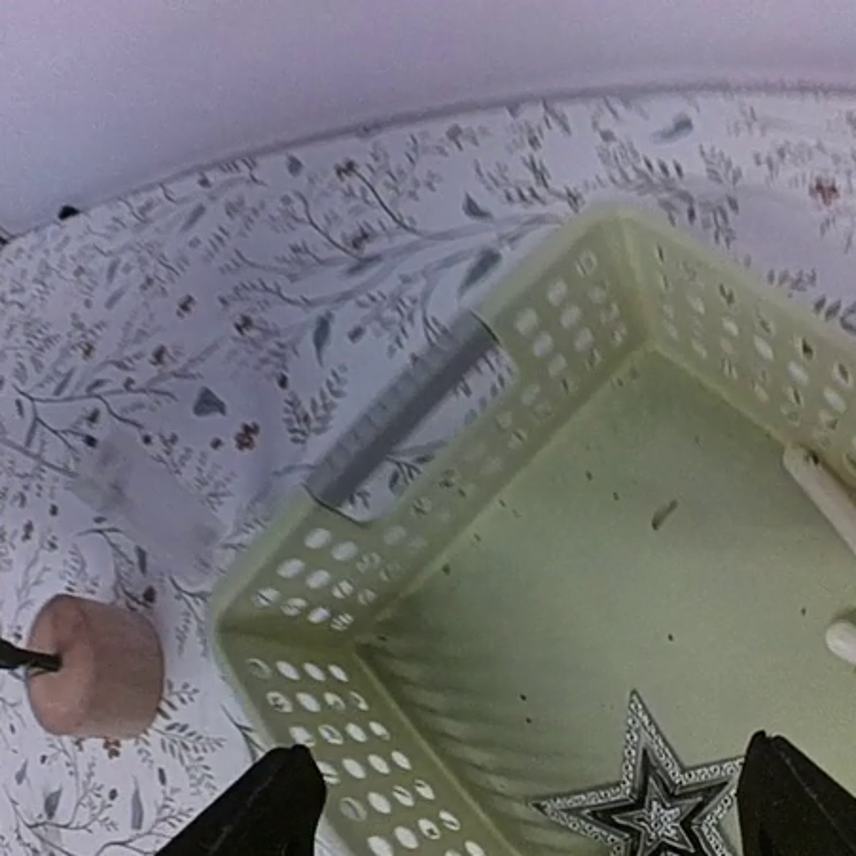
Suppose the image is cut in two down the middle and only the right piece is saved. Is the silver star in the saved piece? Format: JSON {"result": "yes"}
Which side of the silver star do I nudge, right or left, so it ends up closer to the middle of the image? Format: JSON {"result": "right"}
